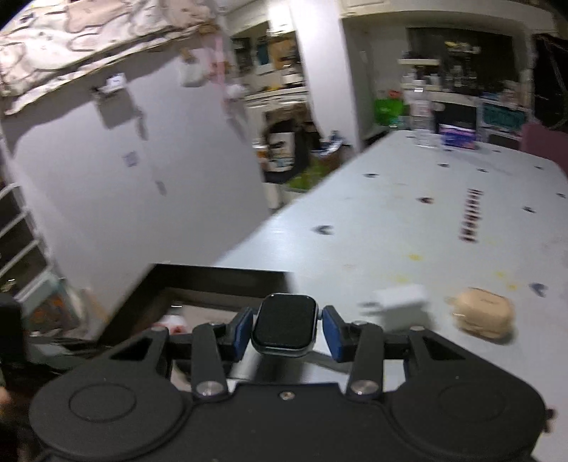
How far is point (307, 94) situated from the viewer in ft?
6.792

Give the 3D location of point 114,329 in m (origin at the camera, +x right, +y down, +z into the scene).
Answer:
(-0.208, 0.099, 0.252)

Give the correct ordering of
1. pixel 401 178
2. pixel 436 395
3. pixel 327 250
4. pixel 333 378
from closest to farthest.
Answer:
pixel 436 395 → pixel 333 378 → pixel 327 250 → pixel 401 178

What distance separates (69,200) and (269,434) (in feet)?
3.500

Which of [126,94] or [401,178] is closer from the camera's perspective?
[401,178]

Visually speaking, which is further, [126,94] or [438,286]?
[126,94]

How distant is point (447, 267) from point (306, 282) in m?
0.197

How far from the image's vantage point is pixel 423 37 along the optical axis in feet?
4.650

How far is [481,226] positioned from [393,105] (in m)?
2.019

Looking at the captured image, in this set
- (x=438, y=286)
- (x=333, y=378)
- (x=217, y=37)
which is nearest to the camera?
(x=333, y=378)

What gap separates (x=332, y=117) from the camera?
2051 millimetres

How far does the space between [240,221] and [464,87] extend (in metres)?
1.766

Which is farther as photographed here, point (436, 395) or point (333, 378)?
point (333, 378)

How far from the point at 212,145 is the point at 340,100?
1.293 metres

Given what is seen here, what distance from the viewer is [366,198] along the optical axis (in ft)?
1.669

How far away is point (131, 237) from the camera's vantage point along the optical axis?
95.8cm

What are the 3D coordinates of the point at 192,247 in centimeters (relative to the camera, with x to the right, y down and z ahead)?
(-46.9, 0.2, 120.7)

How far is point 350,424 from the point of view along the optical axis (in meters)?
0.044

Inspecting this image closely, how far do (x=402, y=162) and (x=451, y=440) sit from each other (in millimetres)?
722

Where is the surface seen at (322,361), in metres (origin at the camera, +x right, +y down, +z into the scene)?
(0.031, 0.112, 0.239)

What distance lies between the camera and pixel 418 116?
2.238 ft

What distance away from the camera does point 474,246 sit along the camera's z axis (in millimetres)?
337

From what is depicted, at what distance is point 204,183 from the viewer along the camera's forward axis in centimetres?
117.2
